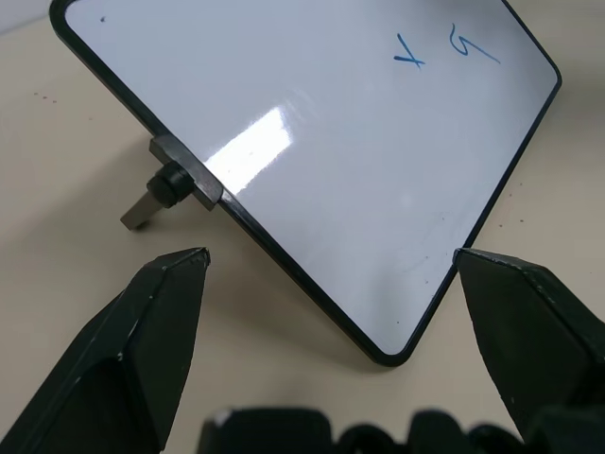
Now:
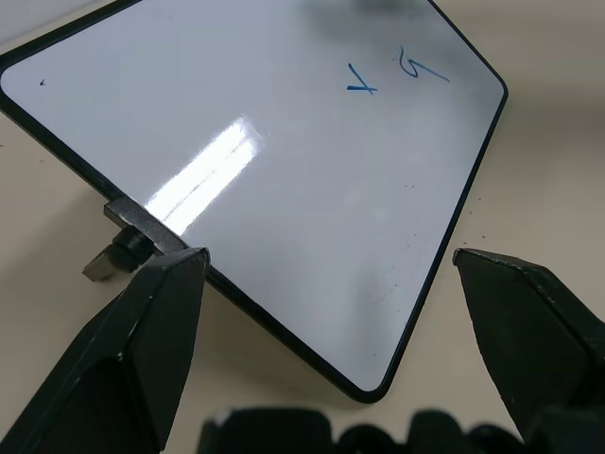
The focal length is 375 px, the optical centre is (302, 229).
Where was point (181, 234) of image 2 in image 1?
[220, 177]
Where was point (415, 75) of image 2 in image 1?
[465, 53]
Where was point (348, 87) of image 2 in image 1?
[394, 57]
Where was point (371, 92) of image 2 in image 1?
[419, 65]
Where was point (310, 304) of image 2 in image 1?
[340, 262]
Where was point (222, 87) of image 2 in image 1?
[271, 43]
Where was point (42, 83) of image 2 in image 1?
[102, 20]
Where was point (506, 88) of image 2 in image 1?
[559, 76]
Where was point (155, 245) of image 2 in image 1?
[195, 183]
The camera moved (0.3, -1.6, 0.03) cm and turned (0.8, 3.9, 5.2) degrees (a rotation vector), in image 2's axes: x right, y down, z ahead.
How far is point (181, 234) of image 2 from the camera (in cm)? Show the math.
In image 1: (220, 177)
Lens distortion: small
Without the rotation = (220, 177) rotated by (-0.8, -3.9, -5.2) degrees = (189, 190)
Shift in y = 190 - 234 = -44 px
Pixels from centre = 190 - 229 = -39 px
Depth = (focal length × move down - pixels from centre × move ahead) / shift = (375 × (-1.6) - (-39) × 0.03) / (-44) = (-600 - (-1.17)) / (-44) = -598.83 / (-44) = 13.6 cm
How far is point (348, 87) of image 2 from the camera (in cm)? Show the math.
In image 1: (394, 57)
Lens distortion: small
Without the rotation = (394, 57) rotated by (-0.8, -3.9, -5.2) degrees = (352, 59)
Shift in y = 59 - 87 = -28 px
Pixels from centre = 59 - 229 = -170 px
Depth = (focal length × move down - pixels from centre × move ahead) / shift = (375 × (-1.6) - (-170) × 0.03) / (-28) = (-600 - (-5.1)) / (-28) = -594.9 / (-28) = 21.2 cm
